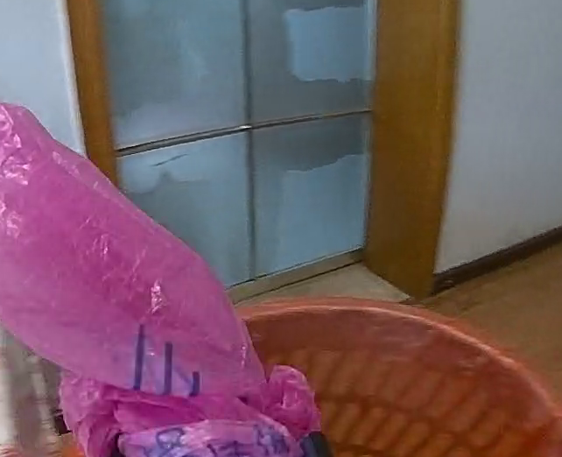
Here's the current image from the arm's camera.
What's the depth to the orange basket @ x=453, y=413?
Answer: about 1.1 ft
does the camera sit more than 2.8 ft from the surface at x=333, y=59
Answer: yep
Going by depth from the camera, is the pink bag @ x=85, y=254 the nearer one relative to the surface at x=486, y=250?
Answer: yep
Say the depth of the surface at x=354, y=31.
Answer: about 5.2 ft
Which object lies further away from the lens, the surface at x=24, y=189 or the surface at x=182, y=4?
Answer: the surface at x=182, y=4
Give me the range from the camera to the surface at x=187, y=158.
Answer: about 4.8 ft
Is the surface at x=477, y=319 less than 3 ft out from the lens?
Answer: nope
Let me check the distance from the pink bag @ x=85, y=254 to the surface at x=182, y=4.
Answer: about 4.4 ft
